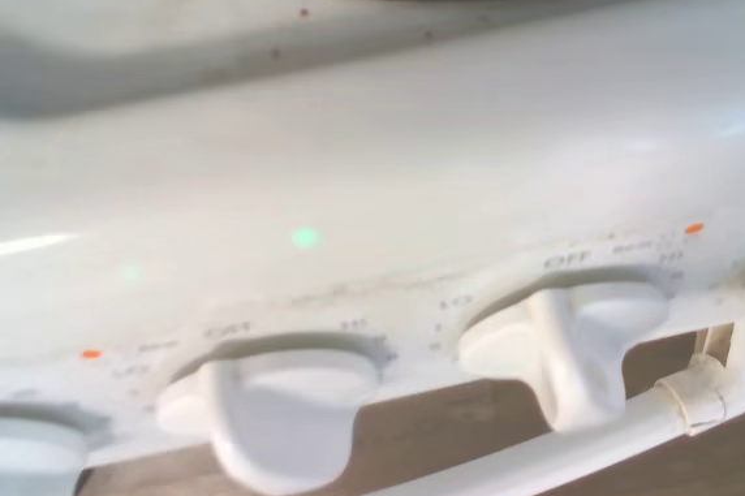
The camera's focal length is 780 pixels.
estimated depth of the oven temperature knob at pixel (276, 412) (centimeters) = 16.5
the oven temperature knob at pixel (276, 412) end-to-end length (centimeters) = 4.5
